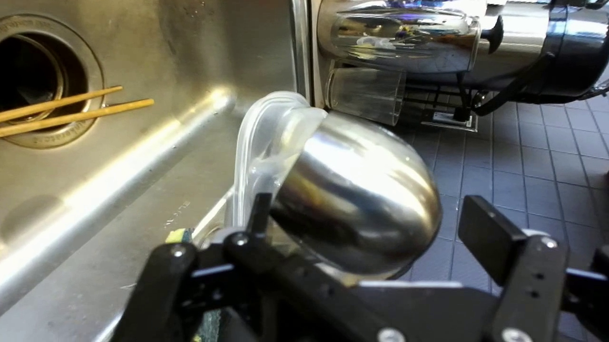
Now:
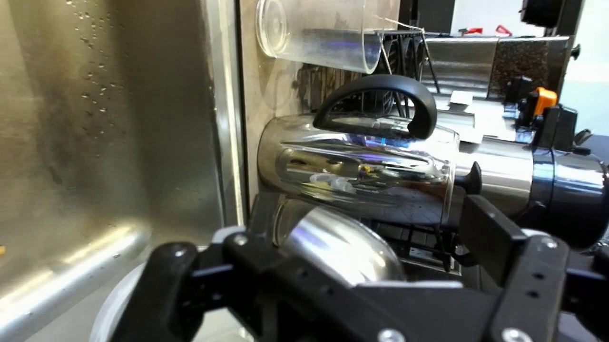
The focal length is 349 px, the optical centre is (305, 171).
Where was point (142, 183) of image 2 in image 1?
[228, 55]
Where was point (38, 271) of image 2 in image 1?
[170, 121]
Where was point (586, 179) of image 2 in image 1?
[592, 31]
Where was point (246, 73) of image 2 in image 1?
out of view
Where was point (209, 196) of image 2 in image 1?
[285, 59]
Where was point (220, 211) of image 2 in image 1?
[293, 72]
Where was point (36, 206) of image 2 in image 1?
[163, 71]
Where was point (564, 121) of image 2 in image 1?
out of view
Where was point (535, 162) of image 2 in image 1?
[550, 20]
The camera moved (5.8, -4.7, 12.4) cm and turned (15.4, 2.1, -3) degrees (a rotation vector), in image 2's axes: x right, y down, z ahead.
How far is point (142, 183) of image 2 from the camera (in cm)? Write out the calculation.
Match in image 1: (228, 55)
Lens distortion: small
Corrected for the turn = (228, 55) rotated by (-15.4, -2.1, 3) degrees = (222, 148)
Disparity in x = 222 - 142 = 80 px
Pixels from centre = 222 - 305 = -83 px
Depth = (focal length * move right - pixels from centre * move ahead) / disparity = (349 * 5.8 - (-83) * 12.4) / 80 = (2024.2 - (-1029.2)) / 80 = 3053.4 / 80 = 38.2 cm
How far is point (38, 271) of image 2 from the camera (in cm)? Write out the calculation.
Match in image 1: (170, 121)
Lens distortion: small
Corrected for the turn = (170, 121) rotated by (-15.4, -2.1, 3) degrees = (156, 208)
Disparity in x = 156 - 38 = 118 px
Pixels from centre = 156 - 305 = -149 px
Depth = (focal length * move right - pixels from centre * move ahead) / disparity = (349 * 5.8 - (-149) * 12.4) / 118 = (2024.2 - (-1847.6)) / 118 = 3871.8 / 118 = 32.8 cm
